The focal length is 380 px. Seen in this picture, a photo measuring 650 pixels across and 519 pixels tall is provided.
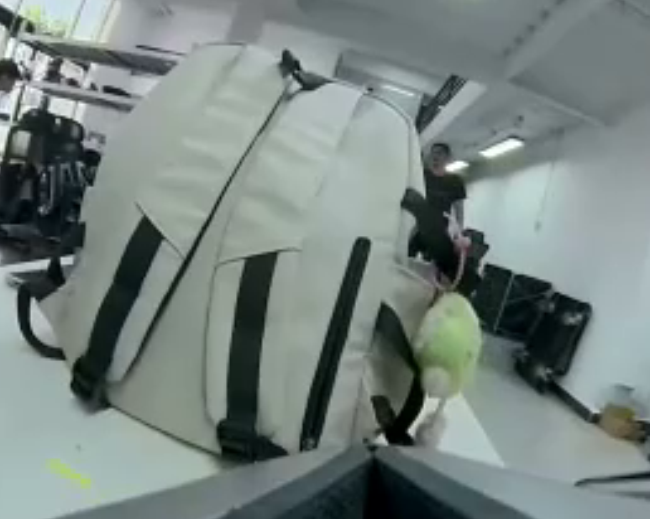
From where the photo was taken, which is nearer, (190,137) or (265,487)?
(265,487)

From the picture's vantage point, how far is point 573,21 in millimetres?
2003

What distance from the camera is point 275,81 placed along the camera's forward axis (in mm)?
409

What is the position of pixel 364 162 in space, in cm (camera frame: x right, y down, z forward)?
(3.8, -9.8, 37.5)

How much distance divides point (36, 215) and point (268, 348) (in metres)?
3.081

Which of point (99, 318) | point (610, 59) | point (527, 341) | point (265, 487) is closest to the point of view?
point (265, 487)

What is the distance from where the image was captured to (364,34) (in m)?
3.194

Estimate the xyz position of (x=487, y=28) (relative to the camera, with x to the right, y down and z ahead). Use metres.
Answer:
(1.355, -2.006, 2.811)

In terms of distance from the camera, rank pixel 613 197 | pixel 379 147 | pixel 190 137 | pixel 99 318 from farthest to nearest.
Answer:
pixel 613 197, pixel 379 147, pixel 190 137, pixel 99 318

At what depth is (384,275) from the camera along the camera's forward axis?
1.065 feet

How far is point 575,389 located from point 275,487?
12.356 feet

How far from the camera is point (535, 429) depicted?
7.510 ft

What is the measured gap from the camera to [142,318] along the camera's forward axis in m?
0.299

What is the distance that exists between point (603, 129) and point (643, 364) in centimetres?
237.7

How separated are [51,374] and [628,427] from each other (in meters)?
3.561

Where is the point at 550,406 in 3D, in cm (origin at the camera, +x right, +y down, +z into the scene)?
(188.8, 126.1, 276.3)

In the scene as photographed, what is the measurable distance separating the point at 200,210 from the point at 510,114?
15.483 feet

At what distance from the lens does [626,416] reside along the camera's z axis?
2409 mm

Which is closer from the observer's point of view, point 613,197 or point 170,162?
point 170,162

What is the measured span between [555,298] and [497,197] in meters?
2.102

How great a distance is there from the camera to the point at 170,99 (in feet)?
1.208

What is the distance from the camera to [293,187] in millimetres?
332
